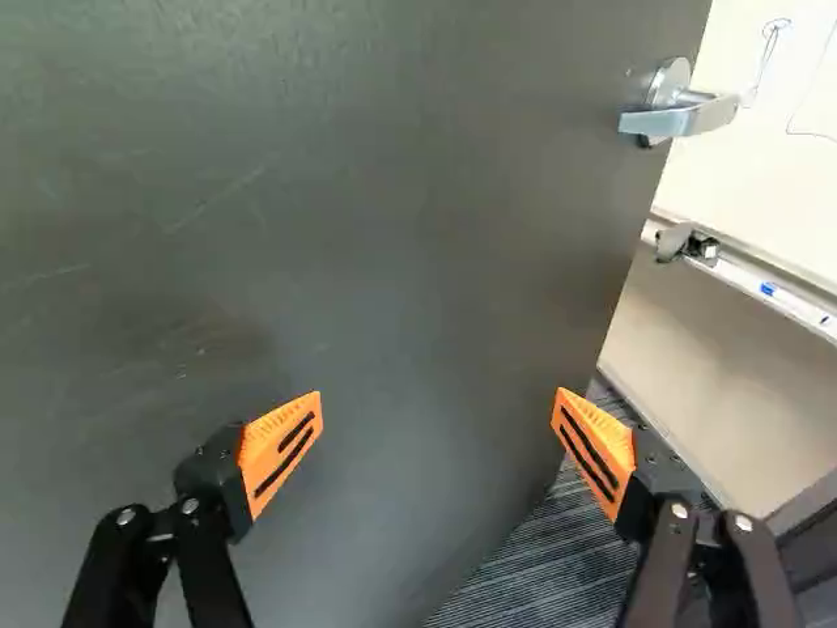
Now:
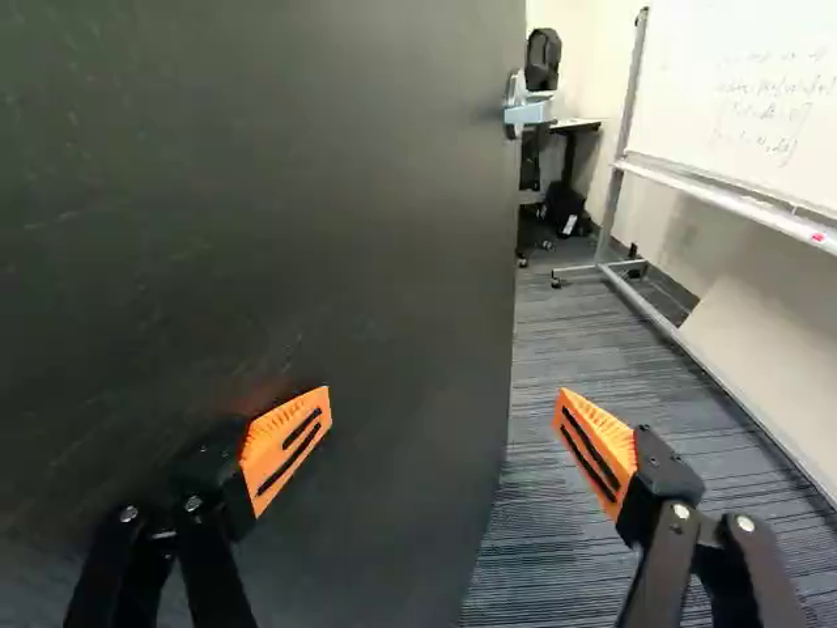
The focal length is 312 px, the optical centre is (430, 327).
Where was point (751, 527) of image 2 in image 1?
on the gripper
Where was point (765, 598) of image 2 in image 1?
on the gripper
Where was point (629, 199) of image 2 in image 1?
hidden
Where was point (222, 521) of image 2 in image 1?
on the gripper
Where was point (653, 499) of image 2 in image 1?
on the gripper
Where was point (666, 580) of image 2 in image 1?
on the gripper
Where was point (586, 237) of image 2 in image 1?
hidden
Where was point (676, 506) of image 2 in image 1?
on the gripper
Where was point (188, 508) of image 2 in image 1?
on the gripper
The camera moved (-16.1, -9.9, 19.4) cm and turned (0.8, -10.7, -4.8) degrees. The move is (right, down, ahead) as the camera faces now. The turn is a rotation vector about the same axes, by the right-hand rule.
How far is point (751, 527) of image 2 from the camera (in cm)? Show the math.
Same point in image 1: it moves with the camera, so can't triangulate
Depth ~ 9.5 cm
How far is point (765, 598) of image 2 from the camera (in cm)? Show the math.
Same point in image 1: it moves with the camera, so can't triangulate
Depth ~ 7.6 cm
